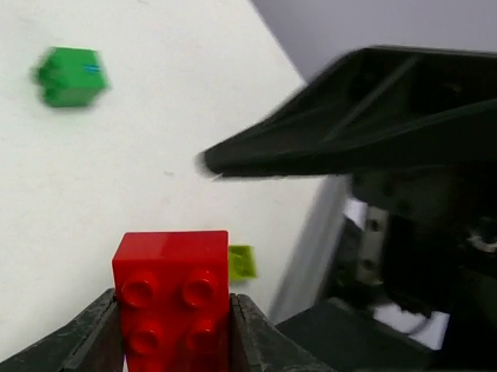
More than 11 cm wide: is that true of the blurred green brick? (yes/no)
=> no
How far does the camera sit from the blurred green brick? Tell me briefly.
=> The blurred green brick sits about 33.6 cm away.
